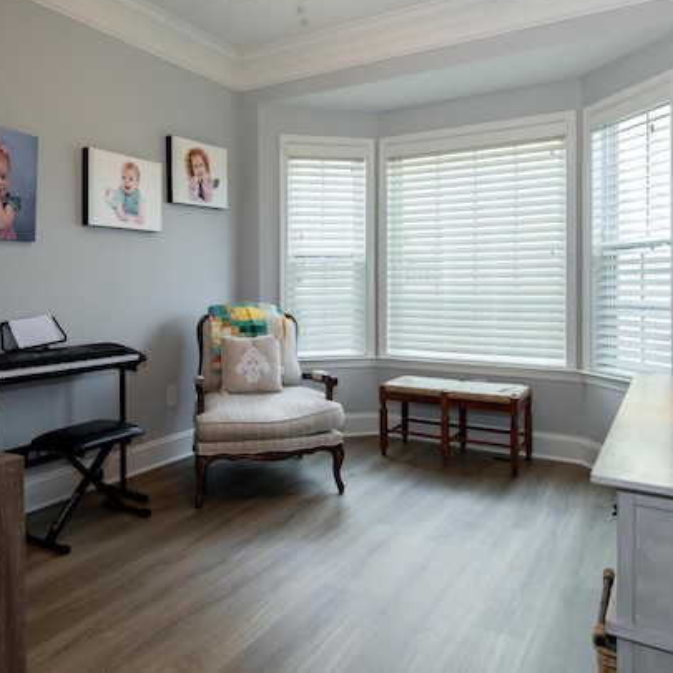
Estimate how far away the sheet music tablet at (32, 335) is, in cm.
290.4
